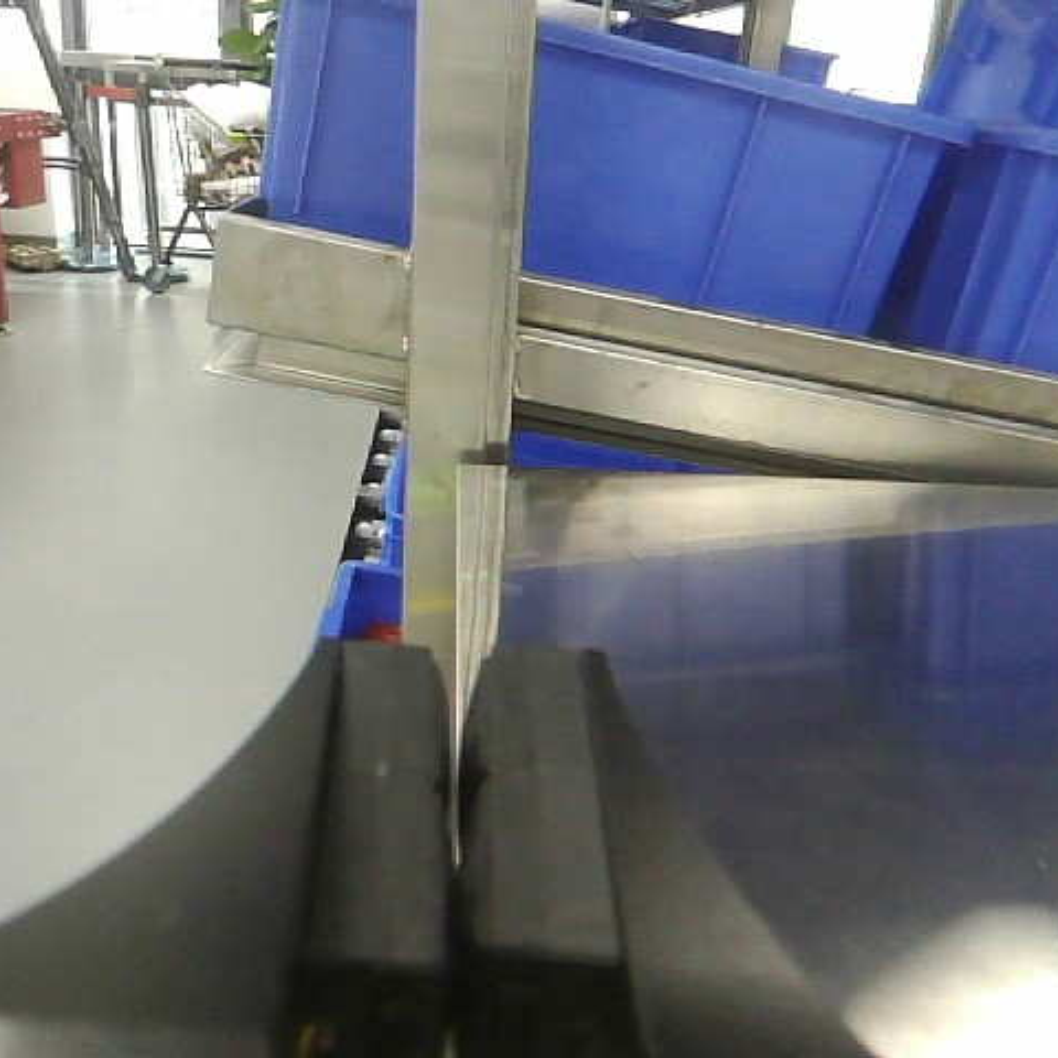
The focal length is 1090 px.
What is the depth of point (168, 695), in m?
1.68
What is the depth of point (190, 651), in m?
1.80
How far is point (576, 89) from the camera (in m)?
0.70
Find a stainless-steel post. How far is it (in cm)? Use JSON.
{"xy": [474, 45], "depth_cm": 56.2}
